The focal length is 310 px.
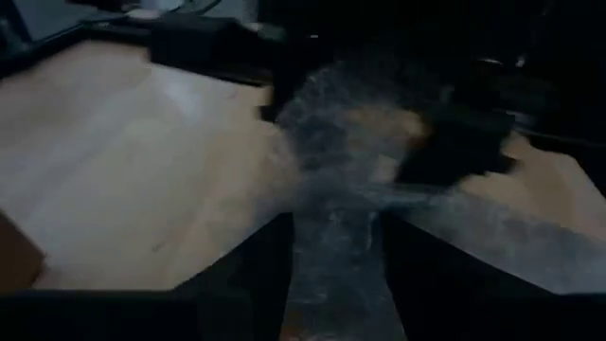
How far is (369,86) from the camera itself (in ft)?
0.368

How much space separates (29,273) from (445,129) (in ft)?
0.817

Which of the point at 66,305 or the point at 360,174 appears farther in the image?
the point at 360,174

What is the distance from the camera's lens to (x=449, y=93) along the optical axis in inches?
4.23

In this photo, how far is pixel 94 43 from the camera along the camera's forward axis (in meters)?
0.482

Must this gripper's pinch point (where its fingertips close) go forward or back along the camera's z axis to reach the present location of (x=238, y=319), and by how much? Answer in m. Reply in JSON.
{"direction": "back", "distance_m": 0.061}

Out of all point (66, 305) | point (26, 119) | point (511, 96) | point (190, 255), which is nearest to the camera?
point (66, 305)

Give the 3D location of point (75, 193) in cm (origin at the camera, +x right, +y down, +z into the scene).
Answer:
(-19.6, 1.8, 25.8)

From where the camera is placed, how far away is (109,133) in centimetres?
32.0

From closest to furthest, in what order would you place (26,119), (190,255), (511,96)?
(511,96), (190,255), (26,119)

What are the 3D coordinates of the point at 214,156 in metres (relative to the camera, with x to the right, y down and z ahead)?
(-0.090, -0.016, 0.303)

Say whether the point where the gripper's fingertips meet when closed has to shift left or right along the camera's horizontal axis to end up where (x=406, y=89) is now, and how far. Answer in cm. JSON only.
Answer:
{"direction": "right", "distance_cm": 2.6}

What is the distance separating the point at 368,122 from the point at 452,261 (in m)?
0.060

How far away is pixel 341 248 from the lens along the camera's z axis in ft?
0.367

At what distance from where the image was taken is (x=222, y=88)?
40.2 centimetres

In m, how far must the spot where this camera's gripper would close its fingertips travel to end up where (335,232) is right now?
0.004

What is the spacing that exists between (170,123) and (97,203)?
0.120 m

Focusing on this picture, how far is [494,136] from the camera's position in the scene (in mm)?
103

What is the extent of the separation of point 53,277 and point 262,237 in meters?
0.206

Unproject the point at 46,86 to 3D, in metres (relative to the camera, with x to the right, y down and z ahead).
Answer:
(-0.323, -0.107, 0.378)

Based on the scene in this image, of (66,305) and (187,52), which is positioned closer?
(66,305)

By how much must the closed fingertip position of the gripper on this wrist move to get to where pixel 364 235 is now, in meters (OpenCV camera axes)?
(0.011, 0.004, 0.002)

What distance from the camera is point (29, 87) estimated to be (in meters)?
0.376

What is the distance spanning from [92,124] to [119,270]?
19.7 cm

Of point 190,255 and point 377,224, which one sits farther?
point 190,255

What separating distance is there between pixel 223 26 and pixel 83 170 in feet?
0.808

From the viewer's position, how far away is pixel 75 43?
475mm
